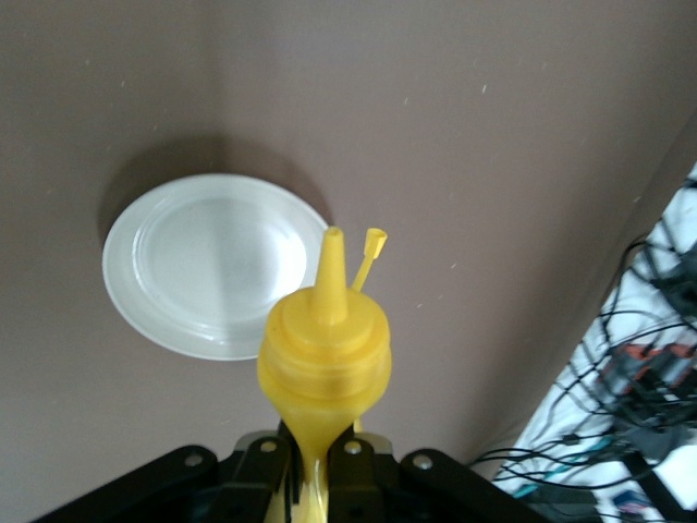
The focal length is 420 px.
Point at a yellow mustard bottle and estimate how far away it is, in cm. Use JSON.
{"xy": [325, 359], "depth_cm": 12.3}
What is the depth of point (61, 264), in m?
0.36
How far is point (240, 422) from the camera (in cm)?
51.8
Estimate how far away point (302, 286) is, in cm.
40.3
